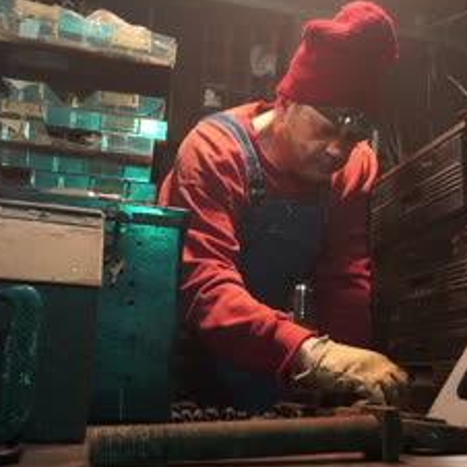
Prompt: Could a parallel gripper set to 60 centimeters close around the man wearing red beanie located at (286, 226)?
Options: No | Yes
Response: Yes

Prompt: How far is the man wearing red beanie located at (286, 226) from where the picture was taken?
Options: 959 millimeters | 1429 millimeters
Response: 1429 millimeters

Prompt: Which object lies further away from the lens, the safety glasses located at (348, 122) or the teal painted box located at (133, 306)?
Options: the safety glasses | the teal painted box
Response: the safety glasses

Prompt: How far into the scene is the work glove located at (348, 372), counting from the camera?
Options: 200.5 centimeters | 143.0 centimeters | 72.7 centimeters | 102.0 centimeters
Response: 102.0 centimeters

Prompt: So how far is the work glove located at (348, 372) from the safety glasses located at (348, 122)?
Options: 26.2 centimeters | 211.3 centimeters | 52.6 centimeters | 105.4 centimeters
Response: 52.6 centimeters

